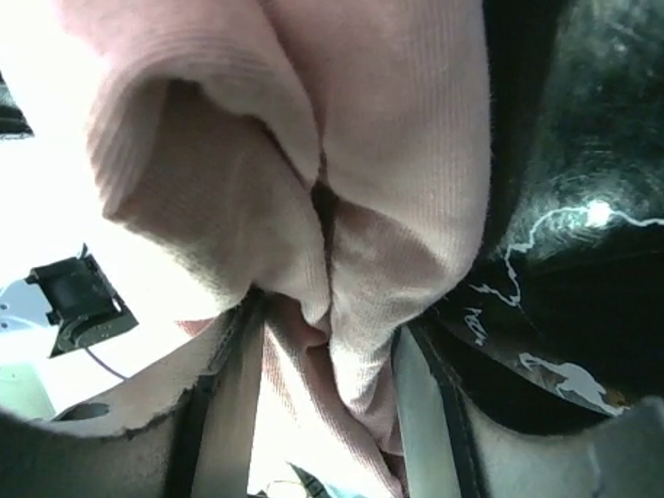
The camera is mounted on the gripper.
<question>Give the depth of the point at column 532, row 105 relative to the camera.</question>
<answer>~2.9 in</answer>
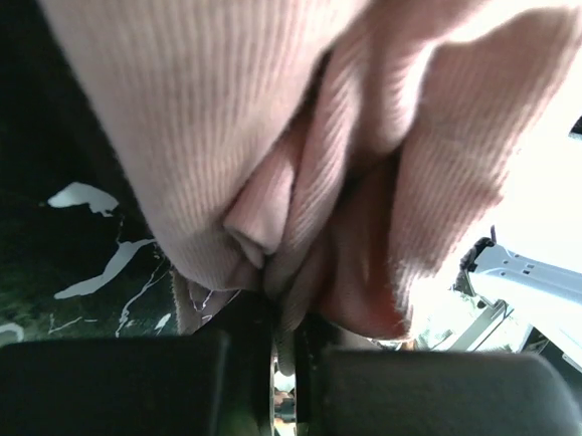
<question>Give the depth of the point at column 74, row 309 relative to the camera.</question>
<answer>~2.8 in</answer>
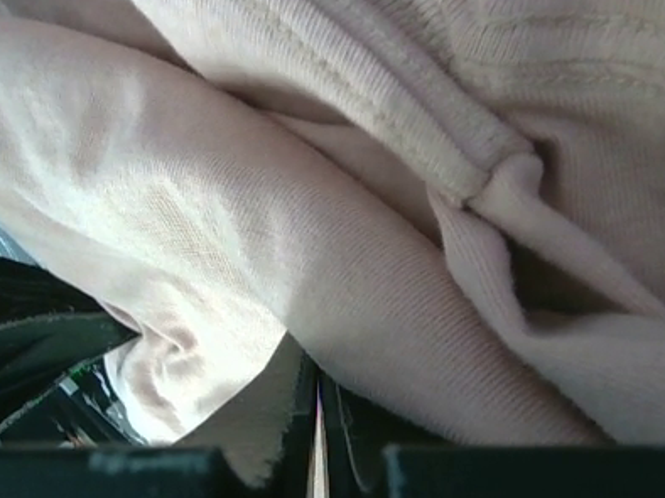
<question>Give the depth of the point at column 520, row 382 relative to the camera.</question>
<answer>~3.3 in</answer>
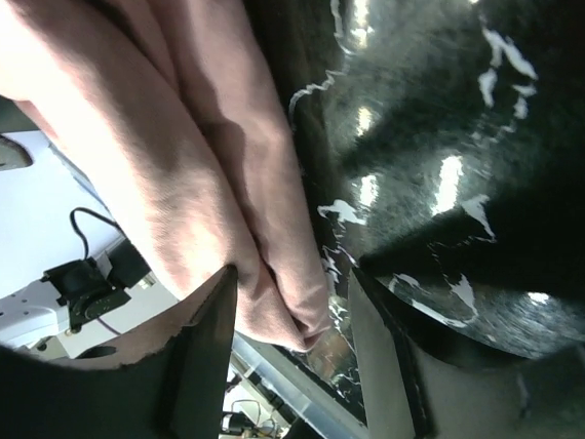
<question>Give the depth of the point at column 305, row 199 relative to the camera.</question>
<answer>~5.4 in</answer>
